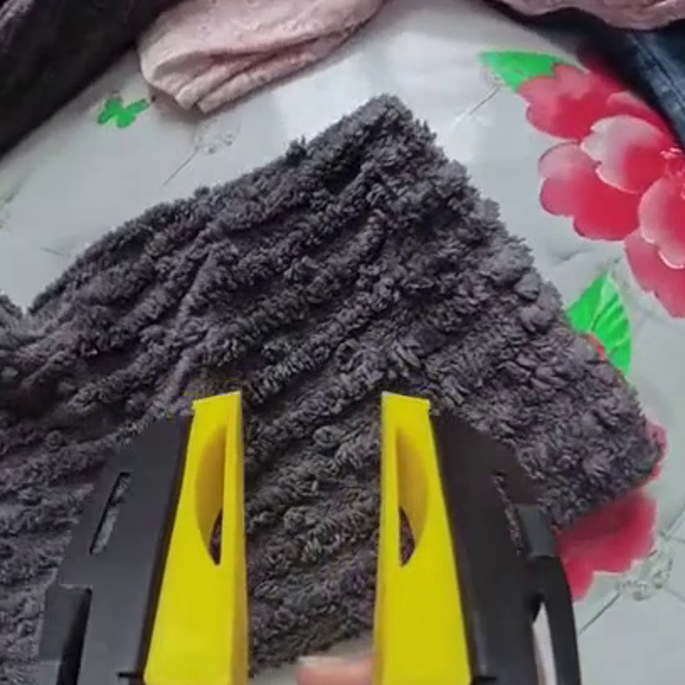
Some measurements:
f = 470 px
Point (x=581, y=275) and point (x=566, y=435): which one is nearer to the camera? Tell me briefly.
Going with point (x=566, y=435).

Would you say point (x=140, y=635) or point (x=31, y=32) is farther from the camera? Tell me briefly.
Point (x=31, y=32).

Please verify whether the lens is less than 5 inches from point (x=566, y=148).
nope

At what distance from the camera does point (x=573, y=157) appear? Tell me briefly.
About 9.3 inches.

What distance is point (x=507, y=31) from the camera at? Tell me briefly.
Somewhere near 10.6 inches.

